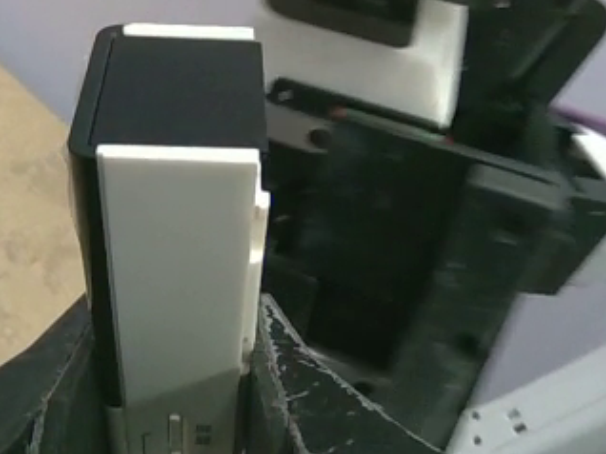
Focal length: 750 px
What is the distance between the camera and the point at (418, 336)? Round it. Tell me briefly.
The camera sees the point at (418, 336) at a depth of 19 cm.

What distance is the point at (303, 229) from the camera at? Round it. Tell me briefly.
Along the camera's viewing axis, the point at (303, 229) is 21 cm out.

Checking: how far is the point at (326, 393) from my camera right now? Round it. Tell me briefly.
From the viewpoint of this photo, the point at (326, 393) is 10 cm away.

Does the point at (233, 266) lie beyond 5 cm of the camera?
yes

